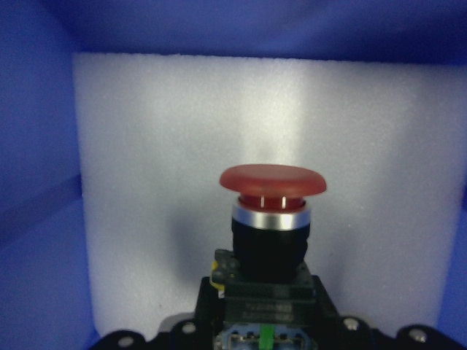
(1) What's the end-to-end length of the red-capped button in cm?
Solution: Approximately 4.0 centimetres.
